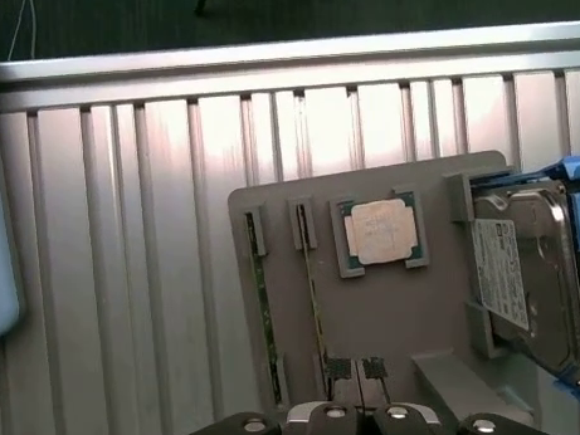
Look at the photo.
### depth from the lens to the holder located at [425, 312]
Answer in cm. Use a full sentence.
The distance between the camera and the holder located at [425, 312] comes out to 36.0 centimetres.

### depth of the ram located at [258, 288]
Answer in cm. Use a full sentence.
The distance between the camera and the ram located at [258, 288] comes out to 34.9 centimetres.

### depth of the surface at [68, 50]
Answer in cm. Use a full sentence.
The distance between the camera and the surface at [68, 50] comes out to 123.3 centimetres.

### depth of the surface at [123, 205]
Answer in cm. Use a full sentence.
The distance between the camera and the surface at [123, 205] comes out to 37.8 centimetres.

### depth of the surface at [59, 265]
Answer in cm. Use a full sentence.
The distance between the camera and the surface at [59, 265] comes out to 37.9 centimetres.

